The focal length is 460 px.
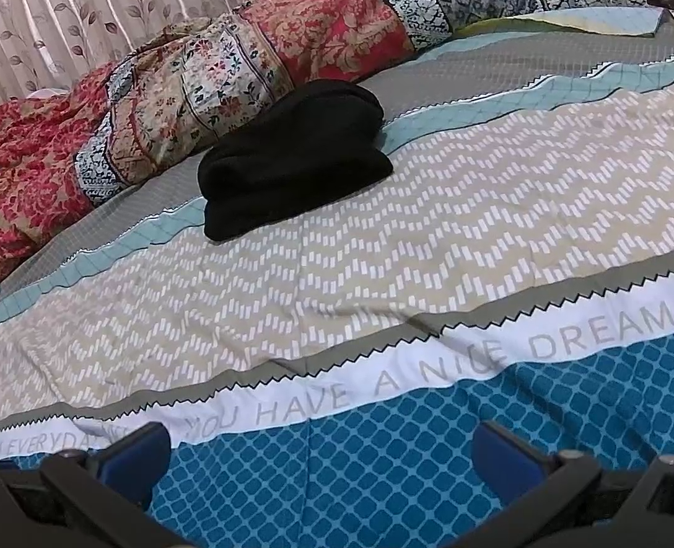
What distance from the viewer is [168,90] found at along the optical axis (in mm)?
744

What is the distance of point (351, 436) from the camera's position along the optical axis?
0.244m

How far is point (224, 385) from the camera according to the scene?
31.7 cm

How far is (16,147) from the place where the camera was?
93.1 centimetres

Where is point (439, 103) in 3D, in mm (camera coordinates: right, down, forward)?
(127, -212, 541)

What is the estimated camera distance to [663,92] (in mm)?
381

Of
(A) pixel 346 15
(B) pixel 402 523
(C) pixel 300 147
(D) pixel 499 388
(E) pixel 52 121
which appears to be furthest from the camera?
(E) pixel 52 121

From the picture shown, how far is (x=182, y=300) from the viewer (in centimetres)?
42.9

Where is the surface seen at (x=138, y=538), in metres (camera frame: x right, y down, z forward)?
(-0.030, 0.039, 0.056)

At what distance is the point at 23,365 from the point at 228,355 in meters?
0.314

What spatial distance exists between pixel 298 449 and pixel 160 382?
158 millimetres

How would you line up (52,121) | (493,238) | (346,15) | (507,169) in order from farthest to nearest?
(52,121), (346,15), (507,169), (493,238)

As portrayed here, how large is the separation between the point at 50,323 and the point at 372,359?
45.7 centimetres

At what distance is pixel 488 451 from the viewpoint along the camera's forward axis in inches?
4.46

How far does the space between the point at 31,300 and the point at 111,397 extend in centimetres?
40.5

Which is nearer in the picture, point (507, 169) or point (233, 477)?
point (233, 477)

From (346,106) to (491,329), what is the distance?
324 mm

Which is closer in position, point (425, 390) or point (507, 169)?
point (425, 390)

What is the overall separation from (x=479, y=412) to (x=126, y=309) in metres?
0.390

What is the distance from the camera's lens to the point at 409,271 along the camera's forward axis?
0.336 metres

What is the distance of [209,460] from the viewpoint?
27.0cm

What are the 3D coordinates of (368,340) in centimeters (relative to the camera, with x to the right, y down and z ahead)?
(2.0, 4.3, 30.0)

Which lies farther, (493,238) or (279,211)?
(279,211)
